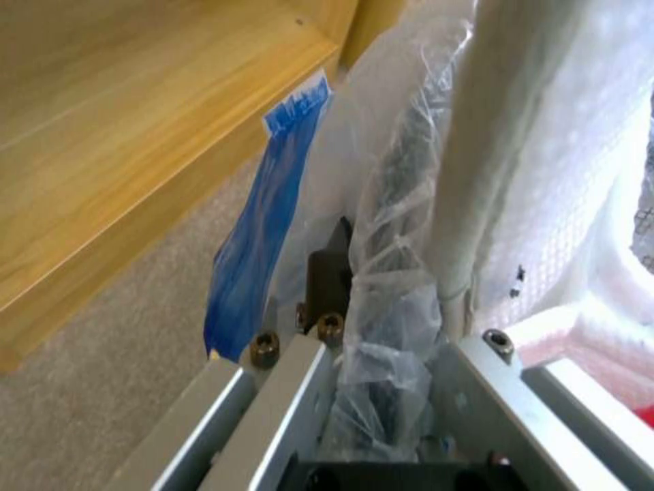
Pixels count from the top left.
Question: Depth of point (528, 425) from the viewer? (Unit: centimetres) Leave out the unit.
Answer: 6.5

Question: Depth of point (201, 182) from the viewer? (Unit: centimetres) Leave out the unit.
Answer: 45.2

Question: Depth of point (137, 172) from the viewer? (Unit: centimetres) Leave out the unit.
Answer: 37.5

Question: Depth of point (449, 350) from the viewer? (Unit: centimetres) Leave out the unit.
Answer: 9.0

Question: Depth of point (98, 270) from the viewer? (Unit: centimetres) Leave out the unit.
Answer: 37.2

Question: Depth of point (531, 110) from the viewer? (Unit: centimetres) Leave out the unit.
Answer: 7.2

